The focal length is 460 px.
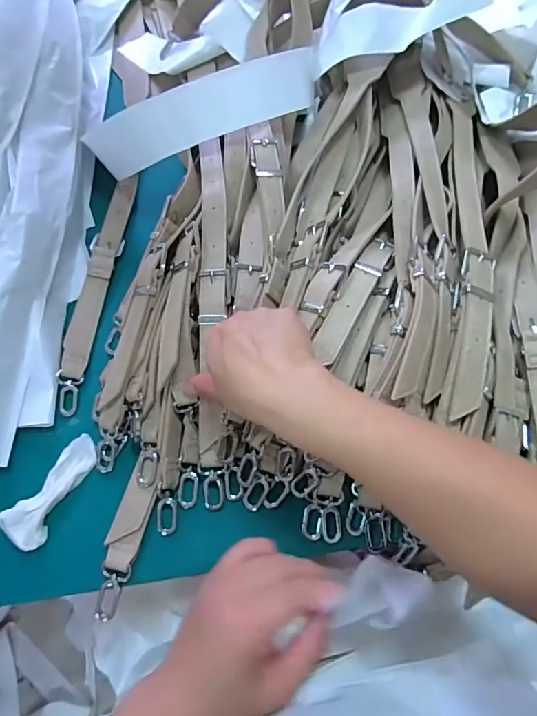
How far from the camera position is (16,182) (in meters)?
0.448

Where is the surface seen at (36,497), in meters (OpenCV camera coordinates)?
(-0.205, 0.121, 0.413)

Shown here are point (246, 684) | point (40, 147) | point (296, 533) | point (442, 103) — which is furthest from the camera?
point (442, 103)

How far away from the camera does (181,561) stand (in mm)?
404

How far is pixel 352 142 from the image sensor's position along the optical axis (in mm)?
510

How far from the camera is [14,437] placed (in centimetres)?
42.4

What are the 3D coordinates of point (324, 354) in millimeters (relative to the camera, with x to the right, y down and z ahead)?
(47, -4, 393)

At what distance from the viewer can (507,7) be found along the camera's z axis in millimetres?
594

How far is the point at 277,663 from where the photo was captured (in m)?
0.279

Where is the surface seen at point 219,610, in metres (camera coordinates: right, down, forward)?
(-0.029, 0.148, 0.284)

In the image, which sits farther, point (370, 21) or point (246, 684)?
point (370, 21)

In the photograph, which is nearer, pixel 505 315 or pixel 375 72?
pixel 505 315

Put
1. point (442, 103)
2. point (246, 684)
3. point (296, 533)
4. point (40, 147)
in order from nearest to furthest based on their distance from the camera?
1. point (246, 684)
2. point (296, 533)
3. point (40, 147)
4. point (442, 103)

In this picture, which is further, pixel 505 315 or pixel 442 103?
pixel 442 103

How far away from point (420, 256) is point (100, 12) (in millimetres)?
655

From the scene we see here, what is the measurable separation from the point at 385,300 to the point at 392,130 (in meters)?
0.256

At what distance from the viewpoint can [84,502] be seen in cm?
42.1

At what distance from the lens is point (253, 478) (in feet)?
1.348

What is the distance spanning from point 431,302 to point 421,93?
318 millimetres

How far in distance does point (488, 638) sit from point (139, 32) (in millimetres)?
910

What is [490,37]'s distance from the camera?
0.539 m

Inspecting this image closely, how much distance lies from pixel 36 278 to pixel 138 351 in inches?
5.39

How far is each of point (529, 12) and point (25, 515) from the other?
0.827 meters
